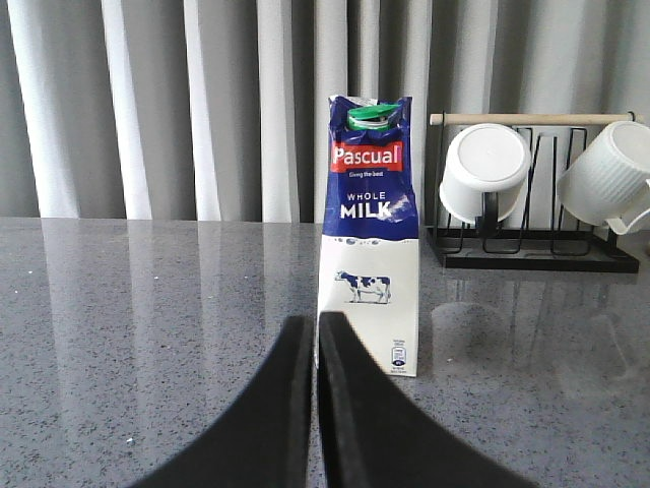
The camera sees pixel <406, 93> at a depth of 29 inches.
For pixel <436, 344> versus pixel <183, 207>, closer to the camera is pixel <436, 344>.
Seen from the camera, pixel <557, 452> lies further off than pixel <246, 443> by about 9 inches.
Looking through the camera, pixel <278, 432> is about 3 inches away.
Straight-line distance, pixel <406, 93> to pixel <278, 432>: 28 inches.
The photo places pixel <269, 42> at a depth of 29 inches.
